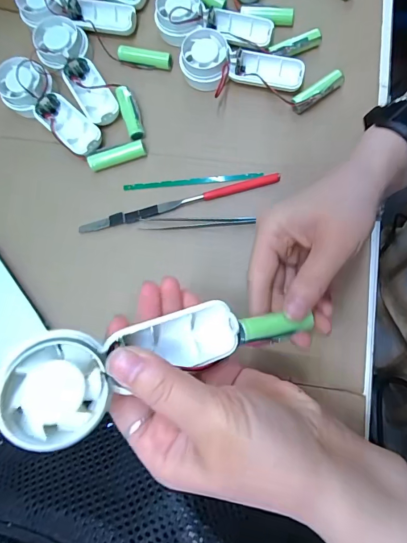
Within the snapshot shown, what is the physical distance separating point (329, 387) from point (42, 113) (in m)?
0.337

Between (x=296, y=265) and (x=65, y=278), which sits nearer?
(x=296, y=265)

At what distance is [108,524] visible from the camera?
20.6cm

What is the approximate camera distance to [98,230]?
1.020 ft

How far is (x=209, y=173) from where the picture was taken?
307mm

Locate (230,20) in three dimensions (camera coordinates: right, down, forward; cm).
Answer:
(2.6, -23.9, 30.9)

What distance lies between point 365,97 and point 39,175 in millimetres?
310

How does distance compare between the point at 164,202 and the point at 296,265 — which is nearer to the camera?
the point at 296,265

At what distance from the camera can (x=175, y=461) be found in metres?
0.171

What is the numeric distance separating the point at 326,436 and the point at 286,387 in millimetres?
28

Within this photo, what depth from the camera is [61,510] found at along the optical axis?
0.214 metres

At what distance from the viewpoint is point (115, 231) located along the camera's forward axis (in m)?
0.310

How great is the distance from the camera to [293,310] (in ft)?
0.688

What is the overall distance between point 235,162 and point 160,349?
186 millimetres

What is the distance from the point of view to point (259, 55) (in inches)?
11.69

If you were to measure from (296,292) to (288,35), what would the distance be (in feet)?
0.862

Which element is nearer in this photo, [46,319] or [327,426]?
[327,426]

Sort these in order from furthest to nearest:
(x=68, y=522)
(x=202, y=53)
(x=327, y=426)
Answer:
1. (x=202, y=53)
2. (x=68, y=522)
3. (x=327, y=426)

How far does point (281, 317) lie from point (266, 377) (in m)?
0.036

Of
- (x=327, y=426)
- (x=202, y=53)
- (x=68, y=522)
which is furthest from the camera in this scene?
(x=202, y=53)

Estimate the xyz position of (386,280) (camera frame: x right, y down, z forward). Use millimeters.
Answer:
(201, 8, 382)

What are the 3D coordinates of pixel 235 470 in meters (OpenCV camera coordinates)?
(0.014, 0.081, 0.157)

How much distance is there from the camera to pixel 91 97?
318mm
